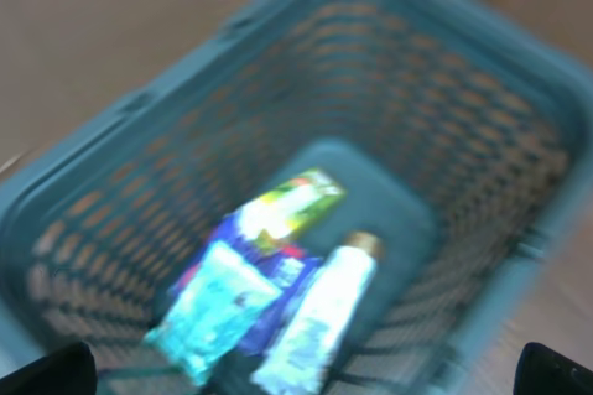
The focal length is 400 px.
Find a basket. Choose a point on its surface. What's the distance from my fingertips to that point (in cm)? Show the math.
Where the fingertips would meet: pixel (294, 366), depth ≈ 9.5 cm
Basket: pixel (400, 92), depth ≈ 46.1 cm
Forward = object depth - fingertip depth = 46.1 - 9.5 = 36.6 cm
Right of the fingertips ≈ 11.8 cm
Down from the fingertips ≈ -18.6 cm
Distance = sqrt(forward^2 + right^2 + down^2) = sqrt(36.6^2 + 11.8^2 + (-18.6)^2) = 42.7 cm
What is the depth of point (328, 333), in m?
0.449
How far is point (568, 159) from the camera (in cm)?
31.1
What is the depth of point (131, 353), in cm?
36.6
